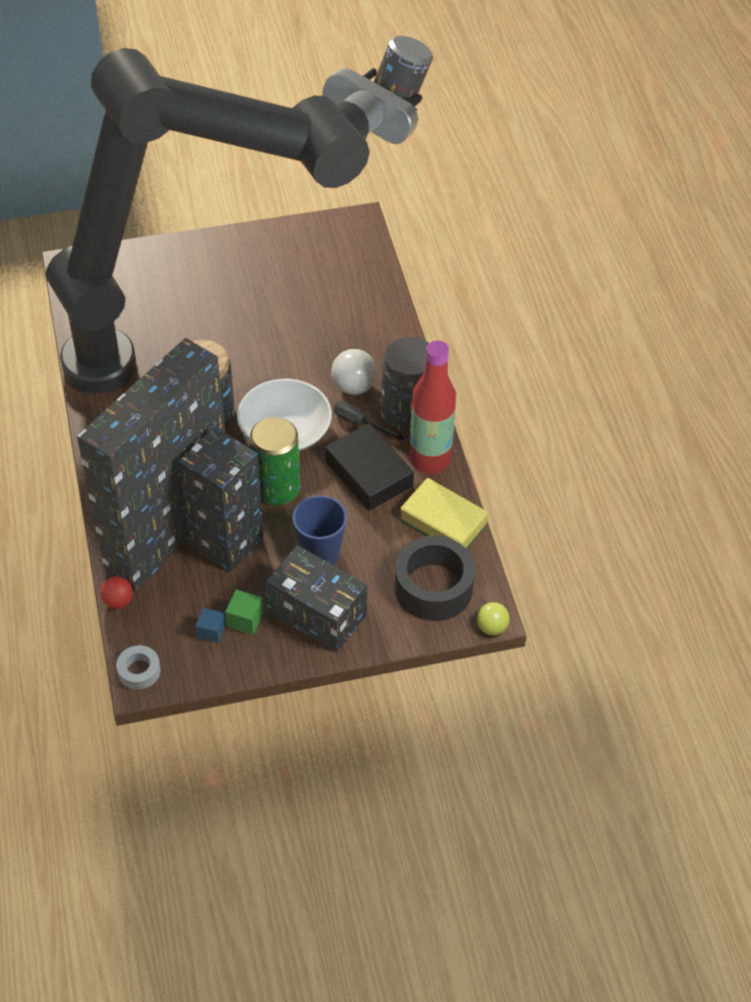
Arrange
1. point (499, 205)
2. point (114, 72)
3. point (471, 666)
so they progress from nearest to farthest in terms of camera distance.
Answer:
1. point (114, 72)
2. point (471, 666)
3. point (499, 205)

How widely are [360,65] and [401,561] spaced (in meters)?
1.996

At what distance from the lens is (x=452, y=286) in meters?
3.387

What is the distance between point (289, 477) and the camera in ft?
7.301

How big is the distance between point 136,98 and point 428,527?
0.686 meters

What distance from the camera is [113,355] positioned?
7.793ft

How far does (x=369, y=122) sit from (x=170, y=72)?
175.3 centimetres

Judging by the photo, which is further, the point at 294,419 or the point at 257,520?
the point at 294,419

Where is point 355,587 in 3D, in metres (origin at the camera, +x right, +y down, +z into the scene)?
(-0.026, 0.112, 2.100)

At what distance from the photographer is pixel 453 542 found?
7.146 feet

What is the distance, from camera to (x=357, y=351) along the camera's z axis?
2361 mm

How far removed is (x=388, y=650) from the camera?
2131mm

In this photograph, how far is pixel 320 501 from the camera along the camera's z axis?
85.84 inches

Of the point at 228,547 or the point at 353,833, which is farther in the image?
the point at 353,833

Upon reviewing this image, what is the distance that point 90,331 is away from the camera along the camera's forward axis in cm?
231.0

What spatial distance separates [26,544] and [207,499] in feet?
3.213

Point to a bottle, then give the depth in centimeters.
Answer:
[433, 413], 220.2 centimeters

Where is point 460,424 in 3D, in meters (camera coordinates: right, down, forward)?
(0.165, -0.150, 3.163)

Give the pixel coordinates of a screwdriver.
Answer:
(359, 417)
